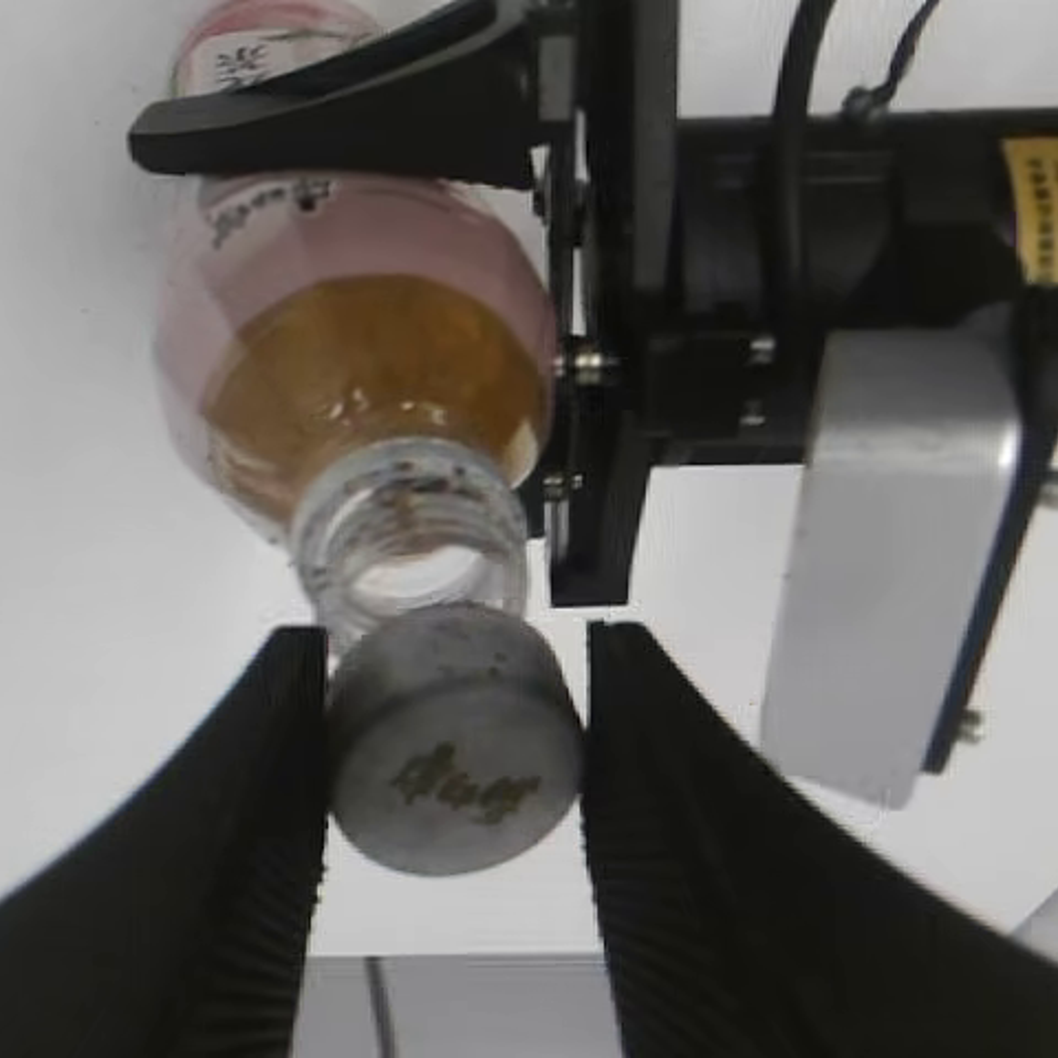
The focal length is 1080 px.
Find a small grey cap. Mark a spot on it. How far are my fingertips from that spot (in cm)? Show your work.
Where the fingertips would meet: pixel (462, 714), depth ≈ 12.1 cm
Small grey cap: pixel (455, 726), depth ≈ 10.8 cm
Ahead = object depth − fingertip depth = 10.8 − 12.1 = -1.3 cm
Right of the fingertips ≈ -0.1 cm
Down from the fingertips ≈ -0.2 cm
Distance = √(ahead² + right² + down²) = √((-1.3)² + (-0.1)² + (-0.2)²) = 1.3 cm
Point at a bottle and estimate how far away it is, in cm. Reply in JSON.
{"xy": [358, 340], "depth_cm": 14.3}
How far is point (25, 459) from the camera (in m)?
0.353
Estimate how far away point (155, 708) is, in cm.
43.1
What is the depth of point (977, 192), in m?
0.174
